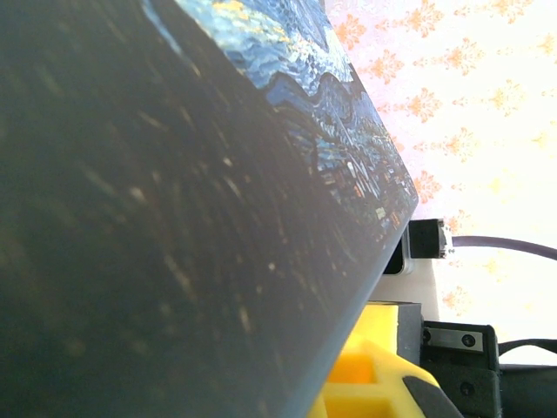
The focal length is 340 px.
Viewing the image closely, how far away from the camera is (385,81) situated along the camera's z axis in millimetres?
606

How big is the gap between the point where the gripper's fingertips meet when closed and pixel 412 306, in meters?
0.077

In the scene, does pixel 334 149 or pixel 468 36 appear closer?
pixel 334 149

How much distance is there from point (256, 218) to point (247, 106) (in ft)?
0.070

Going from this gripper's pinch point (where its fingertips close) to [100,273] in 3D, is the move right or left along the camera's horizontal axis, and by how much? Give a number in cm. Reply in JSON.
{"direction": "left", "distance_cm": 2.1}

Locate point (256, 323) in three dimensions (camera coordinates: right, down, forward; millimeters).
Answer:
(-3, 17, 51)

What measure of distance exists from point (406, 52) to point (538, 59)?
195mm

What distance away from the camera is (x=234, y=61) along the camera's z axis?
0.063 meters

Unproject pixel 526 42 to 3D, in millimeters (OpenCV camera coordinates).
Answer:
(390, -259, 525)

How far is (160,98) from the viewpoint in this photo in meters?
0.049

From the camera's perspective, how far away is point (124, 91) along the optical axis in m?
0.046

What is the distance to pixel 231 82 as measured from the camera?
6.1cm

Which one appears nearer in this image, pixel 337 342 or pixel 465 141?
pixel 337 342

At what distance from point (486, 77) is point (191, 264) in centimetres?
65.7

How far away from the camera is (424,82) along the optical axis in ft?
1.917

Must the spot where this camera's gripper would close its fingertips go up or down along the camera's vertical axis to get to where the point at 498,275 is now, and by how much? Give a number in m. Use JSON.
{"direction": "down", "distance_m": 0.081}

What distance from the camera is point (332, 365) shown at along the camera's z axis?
64 millimetres

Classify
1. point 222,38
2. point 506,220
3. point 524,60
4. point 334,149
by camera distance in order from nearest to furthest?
point 222,38 → point 334,149 → point 524,60 → point 506,220

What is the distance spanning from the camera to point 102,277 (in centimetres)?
3.9

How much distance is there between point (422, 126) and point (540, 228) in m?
0.255

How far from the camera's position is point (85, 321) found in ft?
0.120

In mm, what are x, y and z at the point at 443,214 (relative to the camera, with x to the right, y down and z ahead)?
(303, 9, 610)

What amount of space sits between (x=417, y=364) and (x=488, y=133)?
0.549 m

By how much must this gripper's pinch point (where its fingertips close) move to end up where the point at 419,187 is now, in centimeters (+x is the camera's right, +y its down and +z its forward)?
(26.1, -7.5, 52.4)

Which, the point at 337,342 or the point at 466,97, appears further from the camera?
the point at 466,97

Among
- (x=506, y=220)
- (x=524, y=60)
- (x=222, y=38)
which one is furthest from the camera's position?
(x=506, y=220)
